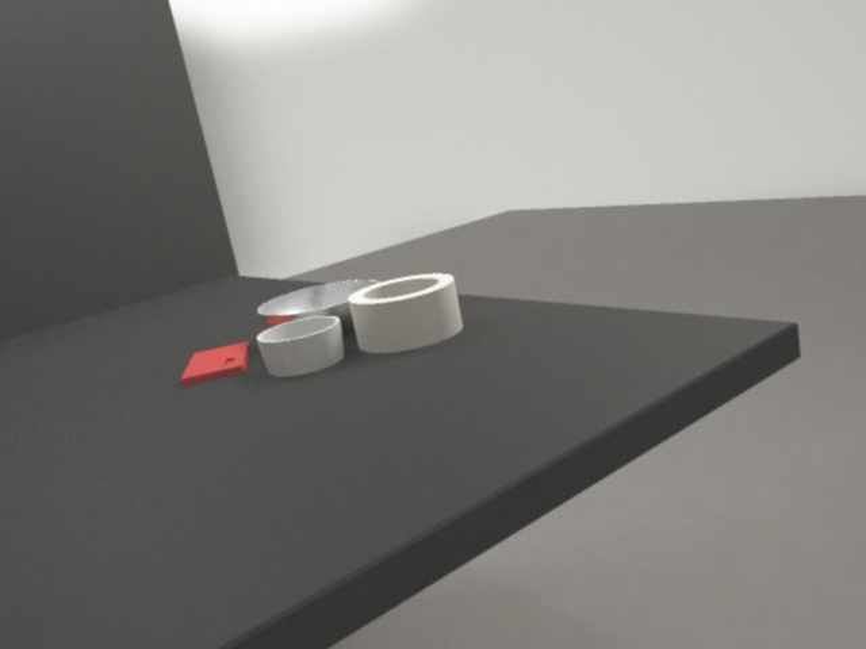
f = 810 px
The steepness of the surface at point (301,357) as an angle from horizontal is 84 deg.
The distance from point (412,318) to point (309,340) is 9.5 cm.
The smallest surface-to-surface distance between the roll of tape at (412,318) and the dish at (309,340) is 1.4 cm.
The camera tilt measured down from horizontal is 14 deg.
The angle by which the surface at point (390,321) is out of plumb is 0 deg.
